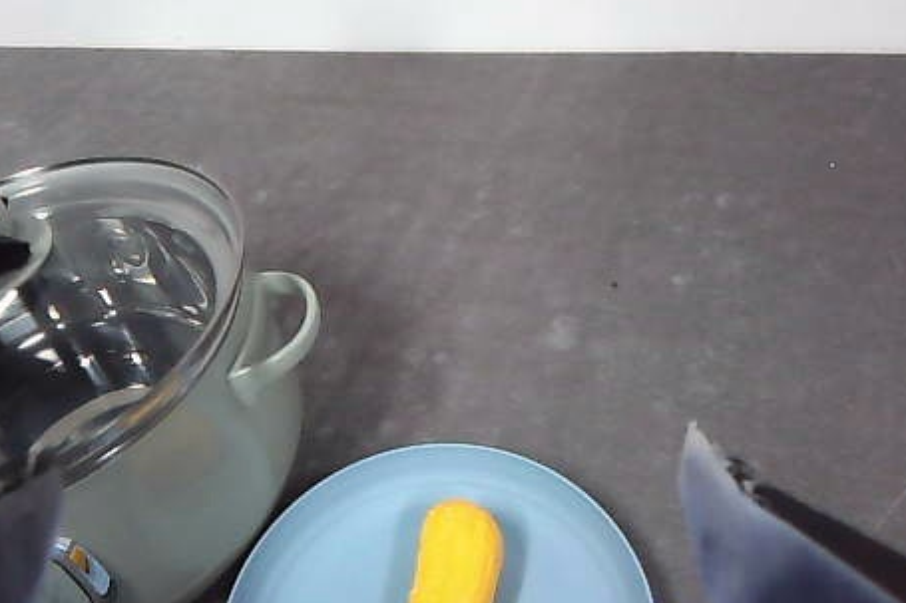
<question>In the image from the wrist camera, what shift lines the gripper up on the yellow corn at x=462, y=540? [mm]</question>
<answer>Right by 40 mm and down by 185 mm</answer>
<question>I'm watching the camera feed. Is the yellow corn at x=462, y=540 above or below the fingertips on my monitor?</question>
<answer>Below</answer>
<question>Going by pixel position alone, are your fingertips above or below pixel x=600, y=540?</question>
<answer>Above</answer>
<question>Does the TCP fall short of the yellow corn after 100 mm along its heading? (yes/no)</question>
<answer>Yes</answer>
